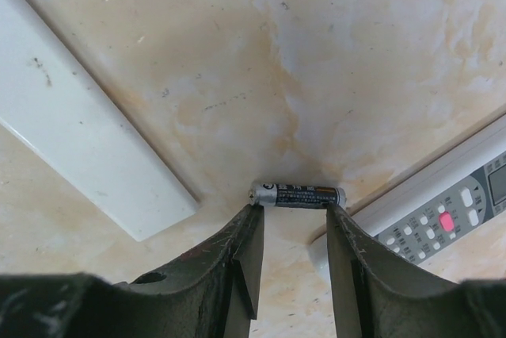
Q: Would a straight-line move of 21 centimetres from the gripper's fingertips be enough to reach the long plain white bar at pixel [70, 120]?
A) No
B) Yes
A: B
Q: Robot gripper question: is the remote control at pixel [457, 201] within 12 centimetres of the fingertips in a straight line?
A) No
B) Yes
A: B
